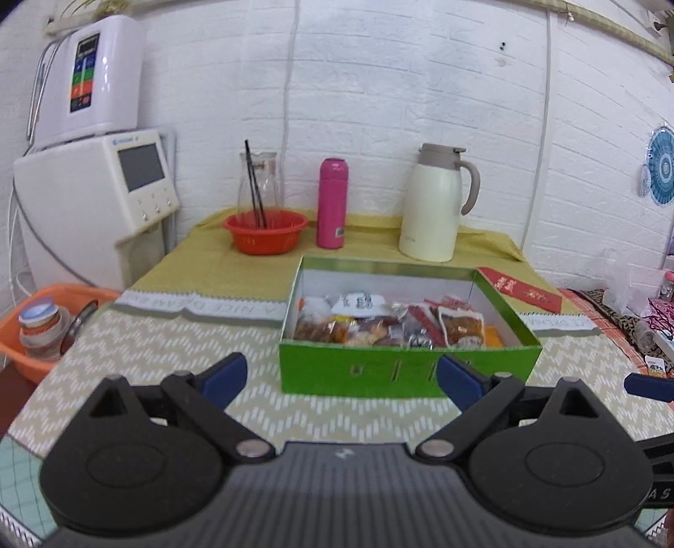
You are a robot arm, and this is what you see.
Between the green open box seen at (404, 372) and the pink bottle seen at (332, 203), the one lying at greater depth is the pink bottle.
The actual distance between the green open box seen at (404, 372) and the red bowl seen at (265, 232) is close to 39.8 centimeters.
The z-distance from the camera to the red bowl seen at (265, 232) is 57.7 centimeters.
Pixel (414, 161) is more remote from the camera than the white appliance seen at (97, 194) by 23.4 centimeters.
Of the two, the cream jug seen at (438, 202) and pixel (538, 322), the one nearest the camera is pixel (538, 322).
